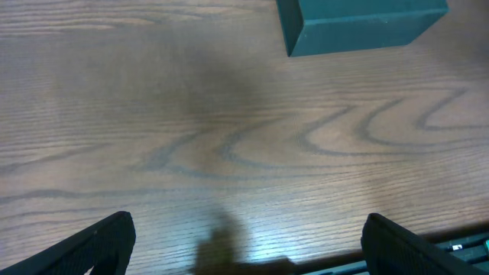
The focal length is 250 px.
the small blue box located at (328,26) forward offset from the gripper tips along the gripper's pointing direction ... 28.4 cm
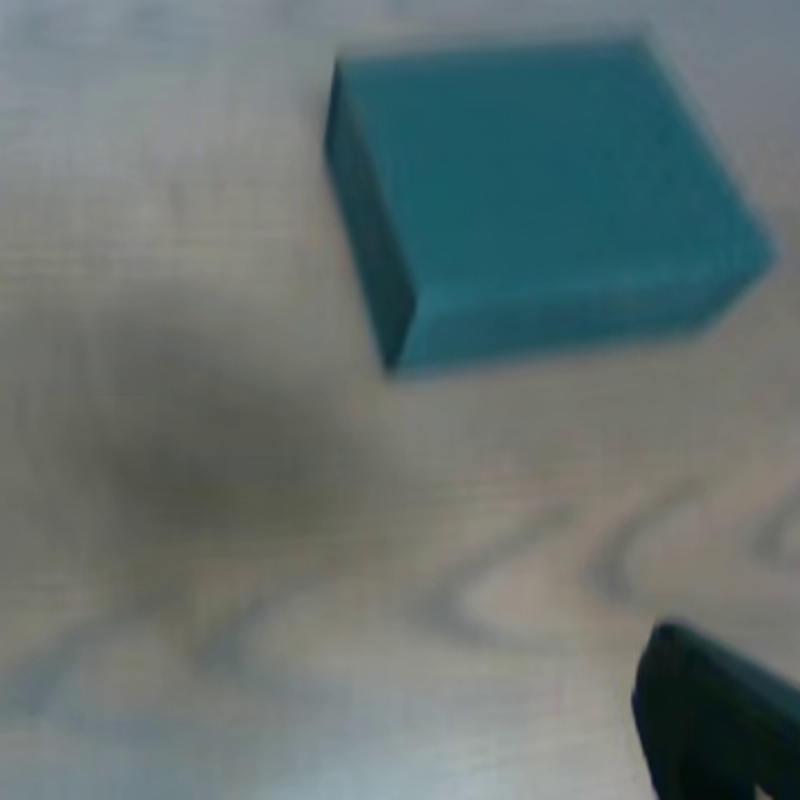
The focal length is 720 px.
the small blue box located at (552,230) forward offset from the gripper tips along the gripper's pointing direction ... 30.5 cm
